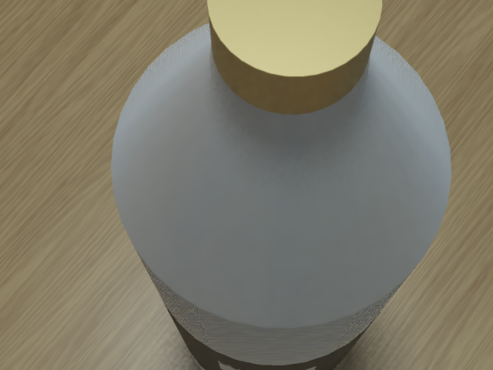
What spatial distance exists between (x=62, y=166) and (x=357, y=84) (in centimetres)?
33.3

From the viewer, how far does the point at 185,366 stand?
1.417 feet

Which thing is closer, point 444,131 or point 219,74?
point 219,74

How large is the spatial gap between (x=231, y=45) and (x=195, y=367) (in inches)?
12.31

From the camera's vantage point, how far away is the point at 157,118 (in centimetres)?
19.3

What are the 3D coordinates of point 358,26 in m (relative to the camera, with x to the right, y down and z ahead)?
(0.019, -0.027, 0.143)

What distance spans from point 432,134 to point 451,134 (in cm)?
27.4

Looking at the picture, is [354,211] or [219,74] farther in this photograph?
[354,211]

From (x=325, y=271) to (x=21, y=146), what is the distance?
0.315 meters

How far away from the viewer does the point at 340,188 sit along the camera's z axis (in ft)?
0.580

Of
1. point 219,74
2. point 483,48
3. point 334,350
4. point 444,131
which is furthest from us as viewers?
point 483,48

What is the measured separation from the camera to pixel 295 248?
0.186 metres

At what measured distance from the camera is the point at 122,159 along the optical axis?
0.212m

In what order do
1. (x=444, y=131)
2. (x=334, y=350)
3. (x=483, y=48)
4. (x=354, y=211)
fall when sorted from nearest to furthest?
(x=354, y=211)
(x=444, y=131)
(x=334, y=350)
(x=483, y=48)

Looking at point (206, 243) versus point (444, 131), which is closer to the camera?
point (206, 243)

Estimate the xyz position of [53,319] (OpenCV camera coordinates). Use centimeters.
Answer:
(-10.0, 7.0, 44.0)

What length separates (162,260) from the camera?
0.205 meters

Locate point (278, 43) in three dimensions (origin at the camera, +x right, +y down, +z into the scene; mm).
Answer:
(5, -24, 142)

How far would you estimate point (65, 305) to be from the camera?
17.41 inches

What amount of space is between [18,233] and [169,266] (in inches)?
10.66

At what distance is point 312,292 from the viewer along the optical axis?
0.647ft

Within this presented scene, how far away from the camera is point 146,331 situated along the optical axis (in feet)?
1.436

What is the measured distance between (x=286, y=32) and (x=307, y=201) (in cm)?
4.5
